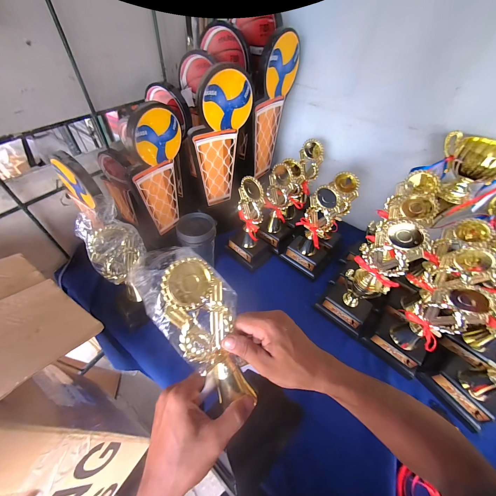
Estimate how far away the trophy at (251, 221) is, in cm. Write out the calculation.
Opposite edges: (243, 178), (253, 270)
Real size ≈ 23.6 cm
Size in the image = √((253 - 243)² + (270 - 178)²) = 93 px
Focal length ≈ 220 px
Depth = focal length × real size / size in the image = 220 × 23.6 / 93 = 55.8 cm
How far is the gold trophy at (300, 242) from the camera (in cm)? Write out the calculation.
Opposite edges: (334, 192), (290, 265)
Real size ≈ 21.6 cm
Size in the image = √((334 - 290)² + (265 - 192)²) = 85 px
Depth = focal length × real size / size in the image = 220 × 21.6 / 85 = 55.9 cm
